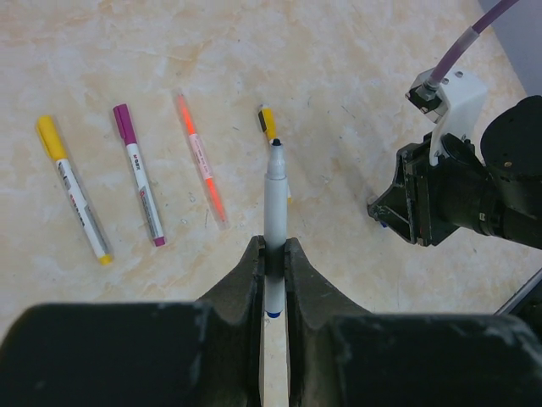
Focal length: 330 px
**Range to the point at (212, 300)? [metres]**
0.079

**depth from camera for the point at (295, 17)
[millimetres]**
420

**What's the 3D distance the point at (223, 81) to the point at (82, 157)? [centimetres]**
16.5

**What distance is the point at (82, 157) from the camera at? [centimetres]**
30.2

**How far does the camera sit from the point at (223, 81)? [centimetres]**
36.7

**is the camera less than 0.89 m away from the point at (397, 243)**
Yep.

